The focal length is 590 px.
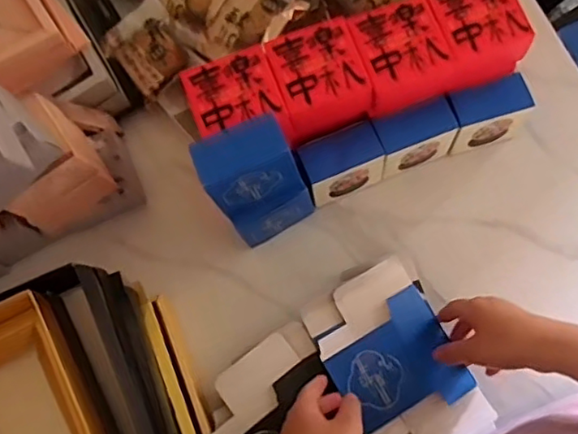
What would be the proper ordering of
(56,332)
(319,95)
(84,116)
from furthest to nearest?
(84,116) → (319,95) → (56,332)

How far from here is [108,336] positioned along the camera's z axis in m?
0.537

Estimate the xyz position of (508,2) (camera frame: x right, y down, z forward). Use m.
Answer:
(0.223, -0.218, 0.571)

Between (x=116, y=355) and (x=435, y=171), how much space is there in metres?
0.397

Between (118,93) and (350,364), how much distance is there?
412 mm

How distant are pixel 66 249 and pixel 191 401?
0.785 ft

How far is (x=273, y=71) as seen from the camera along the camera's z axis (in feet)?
1.899

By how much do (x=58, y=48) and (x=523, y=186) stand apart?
1.777 ft

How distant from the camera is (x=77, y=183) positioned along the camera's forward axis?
1.978 ft

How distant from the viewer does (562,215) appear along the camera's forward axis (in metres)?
0.668

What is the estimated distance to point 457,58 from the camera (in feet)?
1.863

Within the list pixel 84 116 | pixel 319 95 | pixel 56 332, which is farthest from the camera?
pixel 84 116

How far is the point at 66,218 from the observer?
0.646m

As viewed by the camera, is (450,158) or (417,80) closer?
(417,80)

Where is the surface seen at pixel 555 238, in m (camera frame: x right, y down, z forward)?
(0.311, 0.024, 0.664)

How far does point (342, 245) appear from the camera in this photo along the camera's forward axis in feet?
2.266

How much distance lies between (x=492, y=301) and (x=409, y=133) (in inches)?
7.79

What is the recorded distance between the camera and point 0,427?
53.9 cm

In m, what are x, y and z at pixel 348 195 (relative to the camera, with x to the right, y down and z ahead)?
(0.072, -0.026, 0.691)

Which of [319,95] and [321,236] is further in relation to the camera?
[321,236]

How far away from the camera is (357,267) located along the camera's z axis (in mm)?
685

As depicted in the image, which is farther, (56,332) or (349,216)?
(349,216)

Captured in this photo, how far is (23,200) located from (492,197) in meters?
0.500
